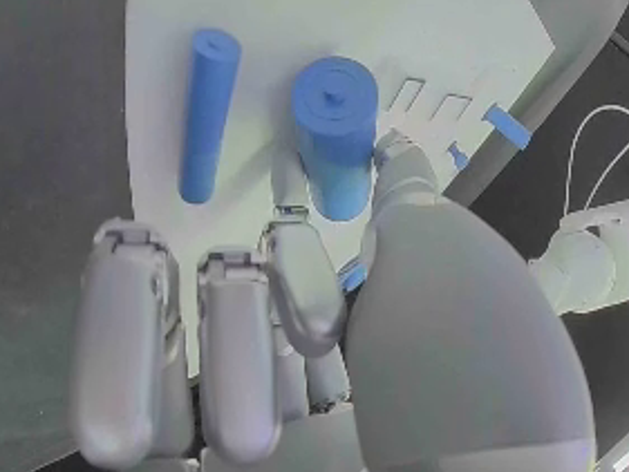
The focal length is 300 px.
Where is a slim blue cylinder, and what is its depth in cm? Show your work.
Position in the image: (207, 110)
Endpoints: (199, 201), (218, 32)
Size in pixels = sqrt((218 - 199)^2 + (201 - 32)^2) = 170 px
Real size ≈ 4.7 cm
Depth = focal length * real size / size in pixels = 300 * 4.7 / 170 = 8.3 cm
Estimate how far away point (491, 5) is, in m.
0.15
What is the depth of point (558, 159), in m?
0.65
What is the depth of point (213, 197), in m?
0.12
